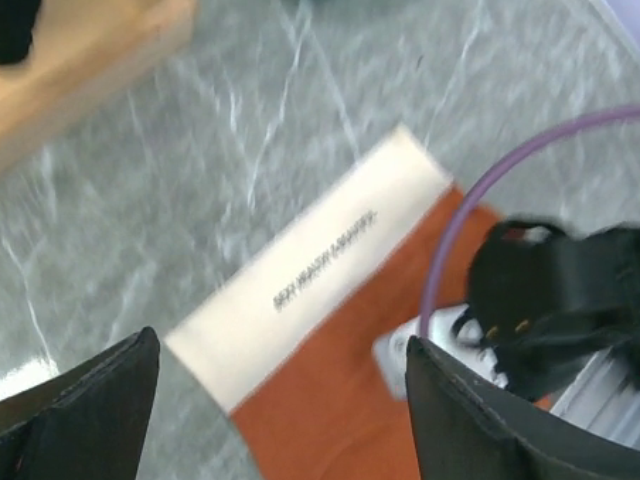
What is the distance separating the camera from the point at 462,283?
51.2 centimetres

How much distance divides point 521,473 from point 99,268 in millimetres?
381

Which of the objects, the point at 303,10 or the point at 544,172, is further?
the point at 544,172

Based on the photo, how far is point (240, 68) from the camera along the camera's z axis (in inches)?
19.42

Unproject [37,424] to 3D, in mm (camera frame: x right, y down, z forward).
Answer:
(-44, 28, 82)

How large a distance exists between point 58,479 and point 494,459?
7.0cm

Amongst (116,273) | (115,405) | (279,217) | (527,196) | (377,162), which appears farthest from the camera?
(527,196)

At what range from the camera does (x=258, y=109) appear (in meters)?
0.489

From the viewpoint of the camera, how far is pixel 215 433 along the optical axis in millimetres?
397

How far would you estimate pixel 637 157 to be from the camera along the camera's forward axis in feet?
2.162

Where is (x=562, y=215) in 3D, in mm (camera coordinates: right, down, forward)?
(253, -24, 588)

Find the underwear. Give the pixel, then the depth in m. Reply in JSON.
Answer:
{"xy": [347, 412], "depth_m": 0.437}

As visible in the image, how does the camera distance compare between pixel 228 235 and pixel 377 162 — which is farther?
pixel 377 162

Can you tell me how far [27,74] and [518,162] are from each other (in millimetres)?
455

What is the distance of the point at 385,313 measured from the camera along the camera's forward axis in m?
0.474

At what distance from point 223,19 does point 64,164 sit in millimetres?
196

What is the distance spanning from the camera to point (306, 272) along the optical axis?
0.461 metres

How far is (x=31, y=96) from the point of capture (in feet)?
1.204
